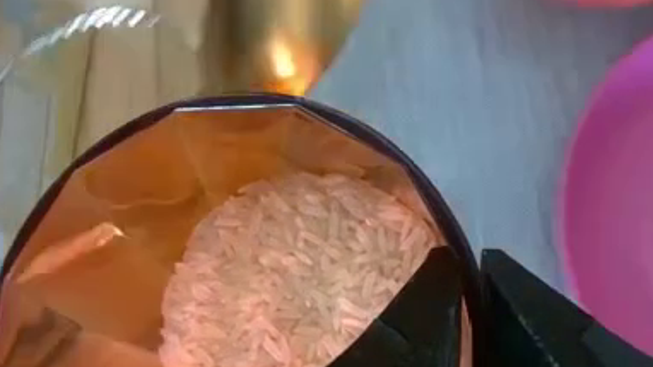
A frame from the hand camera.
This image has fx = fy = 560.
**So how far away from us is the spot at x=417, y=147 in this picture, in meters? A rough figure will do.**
Depth: 0.26 m.

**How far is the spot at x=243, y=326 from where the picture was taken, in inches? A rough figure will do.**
5 in from the camera.

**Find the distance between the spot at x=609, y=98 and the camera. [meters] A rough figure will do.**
Somewhere near 0.22 m.

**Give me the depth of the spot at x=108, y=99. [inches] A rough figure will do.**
Close to 12 in.

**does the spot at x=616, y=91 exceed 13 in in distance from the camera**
no

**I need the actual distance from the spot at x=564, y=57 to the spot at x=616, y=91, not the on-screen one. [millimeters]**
Just about 41 mm.

